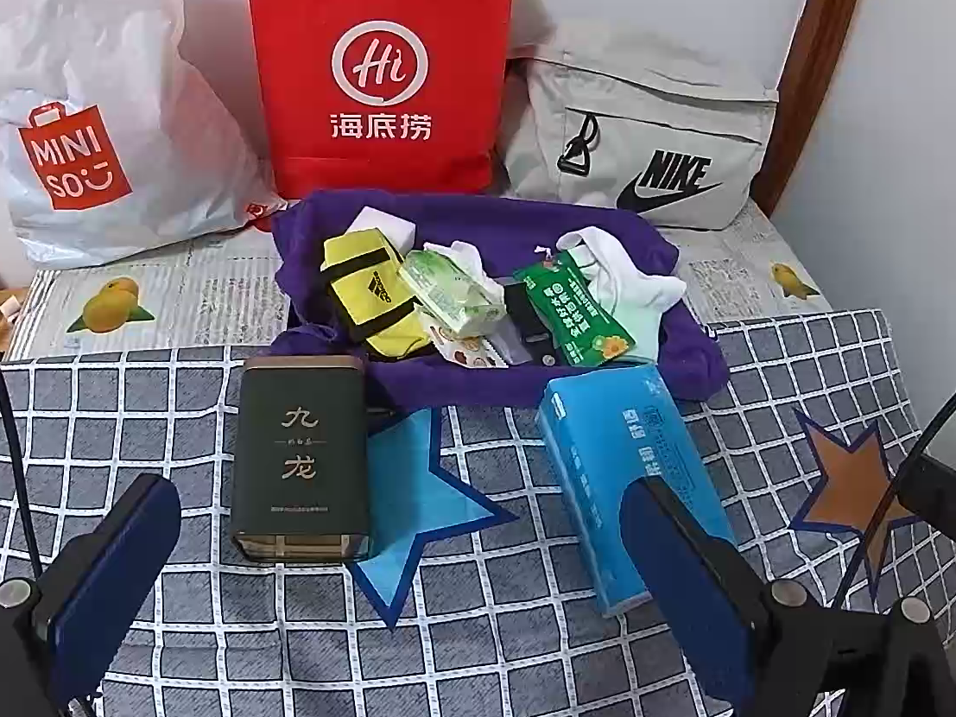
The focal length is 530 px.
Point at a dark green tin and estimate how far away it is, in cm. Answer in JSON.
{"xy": [301, 463], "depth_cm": 28.9}
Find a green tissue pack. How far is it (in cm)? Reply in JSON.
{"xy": [453, 295], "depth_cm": 37.7}
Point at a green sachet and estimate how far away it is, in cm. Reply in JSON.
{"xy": [570, 311], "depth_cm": 43.1}
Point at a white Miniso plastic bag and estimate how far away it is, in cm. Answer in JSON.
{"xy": [91, 98], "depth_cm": 32.7}
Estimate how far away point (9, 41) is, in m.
0.266
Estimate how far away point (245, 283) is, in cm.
46.8
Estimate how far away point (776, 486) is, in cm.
34.0
